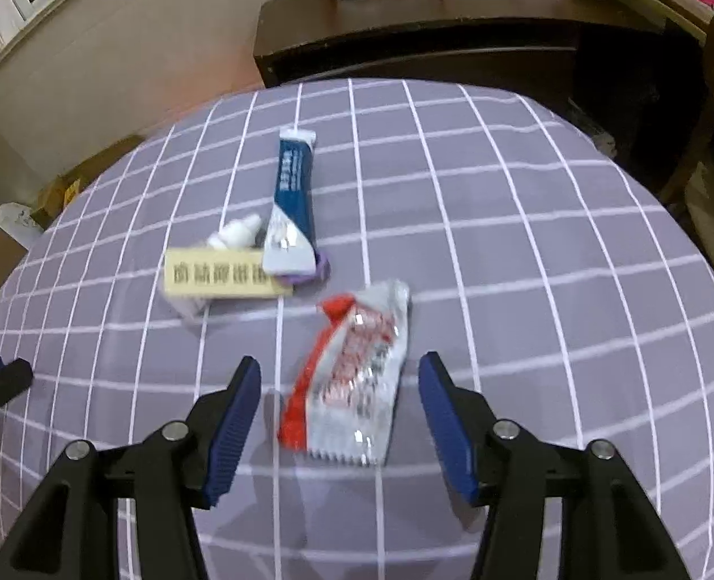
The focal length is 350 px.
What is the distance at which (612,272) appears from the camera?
129mm

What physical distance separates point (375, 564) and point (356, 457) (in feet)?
0.142

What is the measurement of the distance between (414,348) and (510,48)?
1.888 ft

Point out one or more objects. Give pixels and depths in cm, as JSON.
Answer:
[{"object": "blurred tan box", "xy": [222, 280], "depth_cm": 13.9}, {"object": "red wrapper", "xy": [353, 377], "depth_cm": 12.8}]

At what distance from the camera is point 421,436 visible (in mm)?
117

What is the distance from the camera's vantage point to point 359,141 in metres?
0.190

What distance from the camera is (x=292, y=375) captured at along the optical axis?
135mm

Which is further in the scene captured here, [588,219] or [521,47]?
[521,47]

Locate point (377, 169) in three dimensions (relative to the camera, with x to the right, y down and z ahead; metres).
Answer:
(0.011, -0.063, 0.177)

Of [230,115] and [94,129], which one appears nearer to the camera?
[230,115]

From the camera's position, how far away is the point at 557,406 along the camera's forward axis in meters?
0.111

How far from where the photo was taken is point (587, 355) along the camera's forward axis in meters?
0.117

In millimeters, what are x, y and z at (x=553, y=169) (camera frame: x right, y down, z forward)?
(107, -63, 159)

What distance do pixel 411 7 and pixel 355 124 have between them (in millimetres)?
461

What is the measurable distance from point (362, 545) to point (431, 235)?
131 mm

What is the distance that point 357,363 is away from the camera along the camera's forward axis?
0.129 metres

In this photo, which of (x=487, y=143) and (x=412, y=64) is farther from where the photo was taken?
(x=412, y=64)

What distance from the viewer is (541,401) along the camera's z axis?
0.113m
